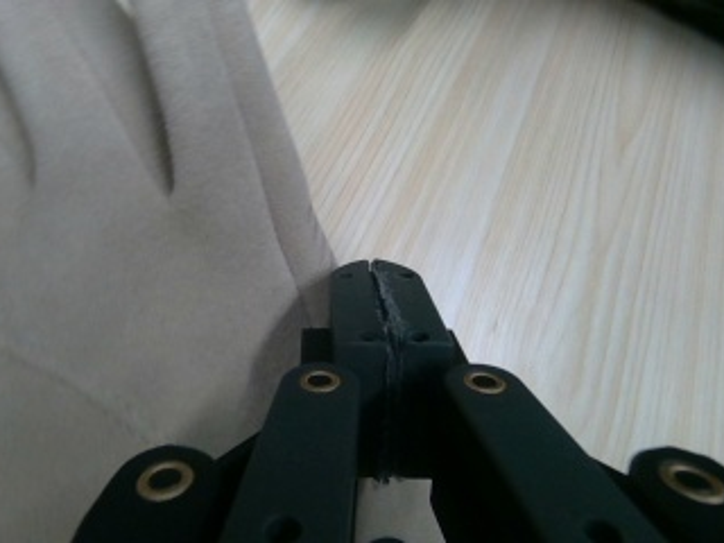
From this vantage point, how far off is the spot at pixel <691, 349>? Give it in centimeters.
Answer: 16.0
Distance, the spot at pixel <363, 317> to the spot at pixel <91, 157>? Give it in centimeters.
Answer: 7.0
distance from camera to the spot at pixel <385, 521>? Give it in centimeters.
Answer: 9.1
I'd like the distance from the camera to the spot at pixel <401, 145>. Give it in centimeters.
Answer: 15.7
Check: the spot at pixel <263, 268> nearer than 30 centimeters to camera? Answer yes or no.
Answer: Yes
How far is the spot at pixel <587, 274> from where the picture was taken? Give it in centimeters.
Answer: 15.9
